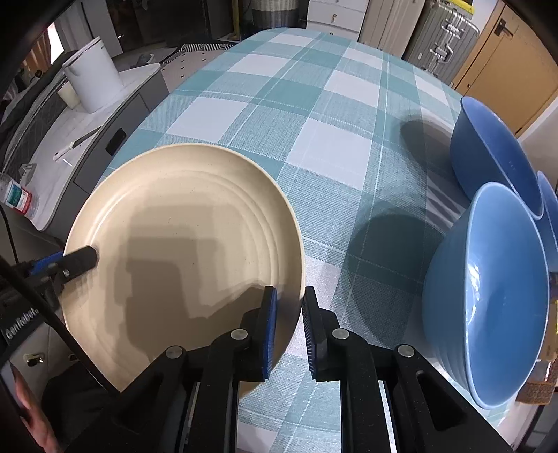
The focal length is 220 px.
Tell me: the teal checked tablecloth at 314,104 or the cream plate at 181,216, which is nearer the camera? The cream plate.
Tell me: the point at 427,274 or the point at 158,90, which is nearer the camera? The point at 427,274.
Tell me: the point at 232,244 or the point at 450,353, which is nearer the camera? The point at 450,353.
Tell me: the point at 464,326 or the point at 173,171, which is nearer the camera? The point at 464,326.
